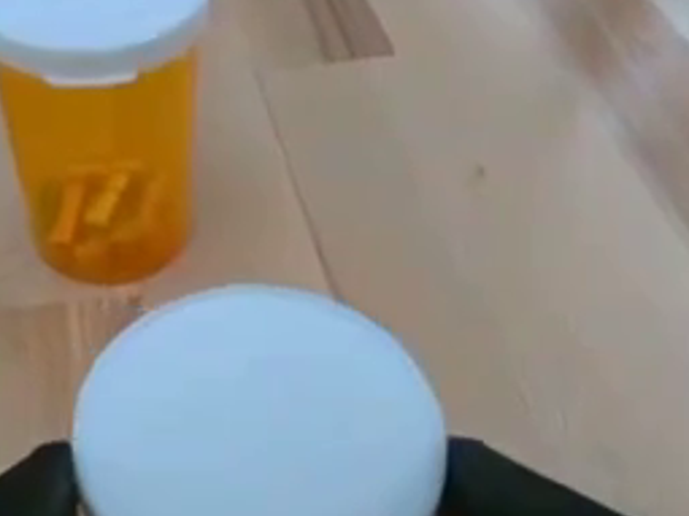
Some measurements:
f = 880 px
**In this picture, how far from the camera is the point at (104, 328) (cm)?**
The camera is 19.2cm from the point at (104, 328).

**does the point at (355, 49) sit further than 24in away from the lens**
Nope

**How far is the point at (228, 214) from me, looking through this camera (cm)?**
Close to 22.2cm.

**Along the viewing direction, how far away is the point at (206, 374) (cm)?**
About 10.7cm.

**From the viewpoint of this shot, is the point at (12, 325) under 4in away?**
Nope

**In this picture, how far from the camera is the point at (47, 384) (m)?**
Approximately 0.180m.

